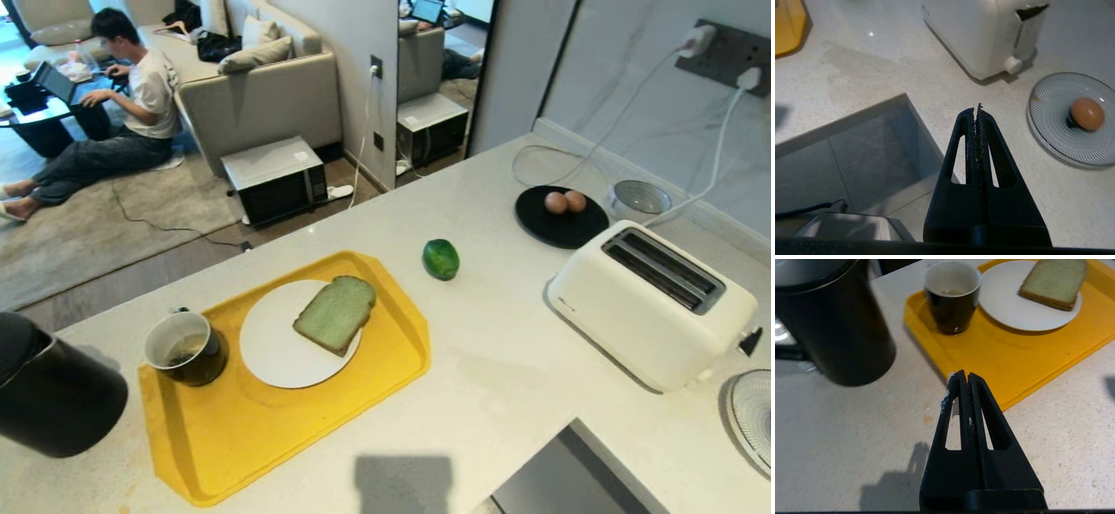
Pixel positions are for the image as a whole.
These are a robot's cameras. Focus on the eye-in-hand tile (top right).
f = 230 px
Does the egg at (1087,114) measure less than 0.044 m from side to side? Answer in JSON. Answer: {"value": false}
ok so the white toaster at (986,32) and the egg at (1087,114), which one is further away from the camera in this shot
Answer in JSON. Answer: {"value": "egg"}
Give an estimate of the distance between the egg at (1087,114) and the white toaster at (986,32). [metres] Answer in JSON. Answer: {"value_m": 0.205}
